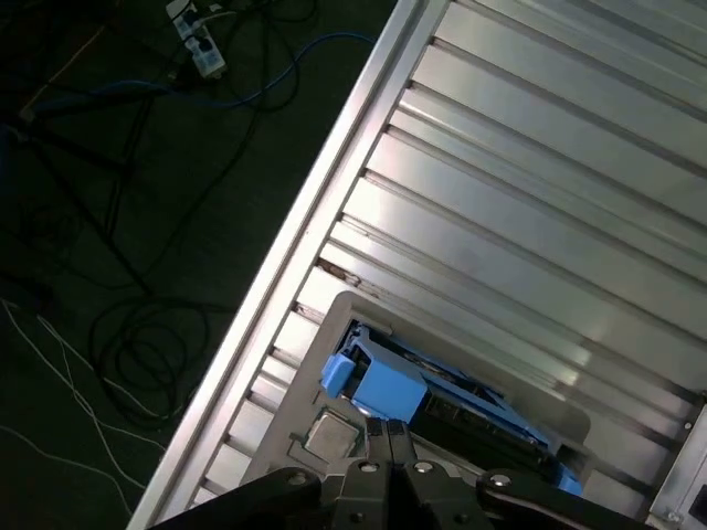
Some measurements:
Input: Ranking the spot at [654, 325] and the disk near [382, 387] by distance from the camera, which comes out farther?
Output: The spot at [654, 325], it's more distant.
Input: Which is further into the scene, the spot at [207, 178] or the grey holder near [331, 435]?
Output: Probably the spot at [207, 178].
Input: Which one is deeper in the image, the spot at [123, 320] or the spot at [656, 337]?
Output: The spot at [123, 320].
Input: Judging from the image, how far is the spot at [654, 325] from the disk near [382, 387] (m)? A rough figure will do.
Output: Best guess: 0.27 m.
